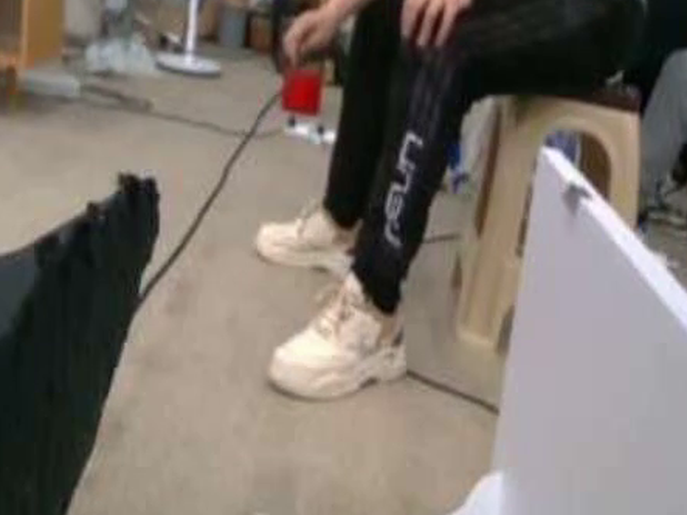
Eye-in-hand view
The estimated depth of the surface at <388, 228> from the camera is 4.4 feet.
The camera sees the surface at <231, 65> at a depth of 14.1 feet.
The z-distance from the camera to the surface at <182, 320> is 4.9 feet.
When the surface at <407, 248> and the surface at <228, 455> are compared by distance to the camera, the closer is the surface at <228, 455>.
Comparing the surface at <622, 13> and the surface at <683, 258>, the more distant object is the surface at <683, 258>.
